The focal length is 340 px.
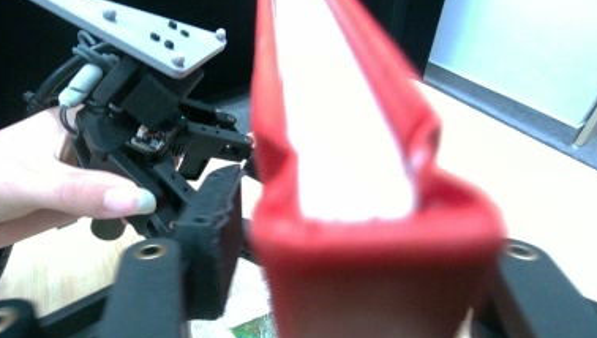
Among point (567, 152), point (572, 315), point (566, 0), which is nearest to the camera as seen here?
point (572, 315)

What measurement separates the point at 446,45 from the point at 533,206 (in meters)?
1.498

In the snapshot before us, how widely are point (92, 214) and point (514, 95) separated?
1.675m

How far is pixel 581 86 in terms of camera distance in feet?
4.099

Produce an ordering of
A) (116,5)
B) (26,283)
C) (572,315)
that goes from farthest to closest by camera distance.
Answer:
(26,283) → (116,5) → (572,315)

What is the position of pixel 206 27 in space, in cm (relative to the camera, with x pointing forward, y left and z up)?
(128.0, 35.1, 53.5)

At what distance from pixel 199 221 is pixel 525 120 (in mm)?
1696

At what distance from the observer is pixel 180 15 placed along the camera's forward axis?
118.4 cm

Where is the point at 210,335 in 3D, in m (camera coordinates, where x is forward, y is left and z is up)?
(0.265, 0.069, -0.131)

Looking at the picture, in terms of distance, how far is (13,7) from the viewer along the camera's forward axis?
907 mm

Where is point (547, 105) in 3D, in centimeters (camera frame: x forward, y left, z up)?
(137.0, -97.0, 25.0)

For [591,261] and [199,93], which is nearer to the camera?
[591,261]

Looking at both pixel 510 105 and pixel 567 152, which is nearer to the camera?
pixel 567 152

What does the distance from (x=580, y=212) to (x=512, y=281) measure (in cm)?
37.5

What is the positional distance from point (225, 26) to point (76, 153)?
4.227 ft

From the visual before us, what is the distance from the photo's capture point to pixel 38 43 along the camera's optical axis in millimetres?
985

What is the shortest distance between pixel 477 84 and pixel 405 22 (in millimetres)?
461

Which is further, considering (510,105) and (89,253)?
(510,105)

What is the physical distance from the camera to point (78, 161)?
0.177 meters

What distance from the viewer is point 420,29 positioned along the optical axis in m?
1.406

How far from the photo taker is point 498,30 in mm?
1410

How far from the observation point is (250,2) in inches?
52.30

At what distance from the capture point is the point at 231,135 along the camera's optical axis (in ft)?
0.784
